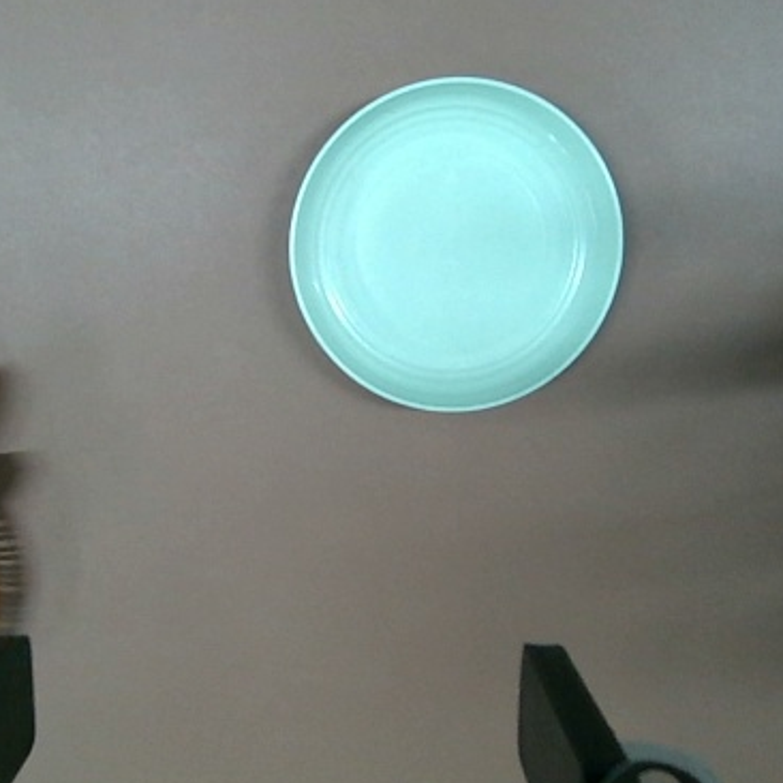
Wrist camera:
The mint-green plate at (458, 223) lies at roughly 20.1 inches from the camera.
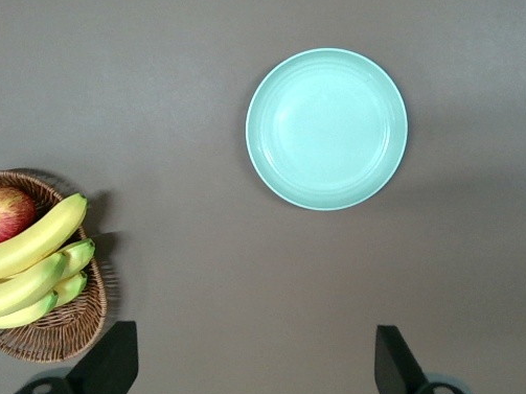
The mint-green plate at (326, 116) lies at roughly 20.2 inches from the camera.
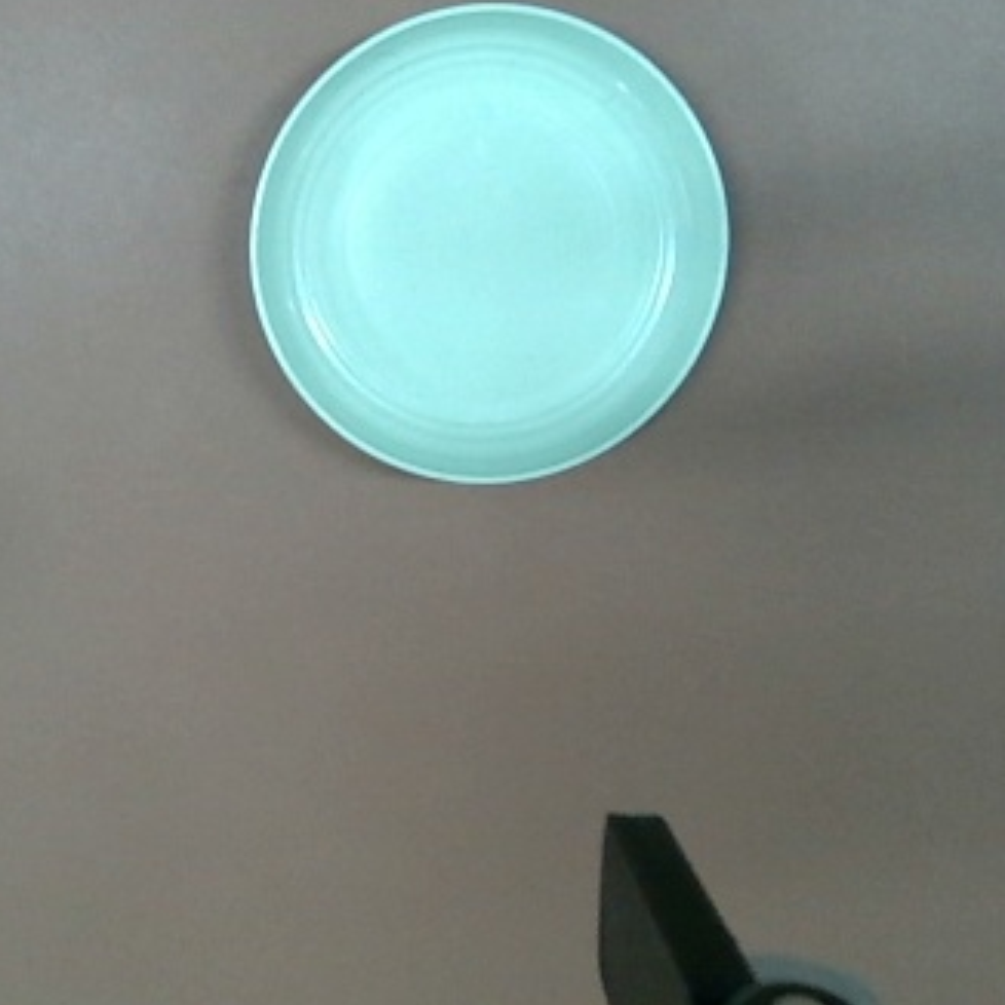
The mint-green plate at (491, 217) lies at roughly 20.2 inches from the camera.
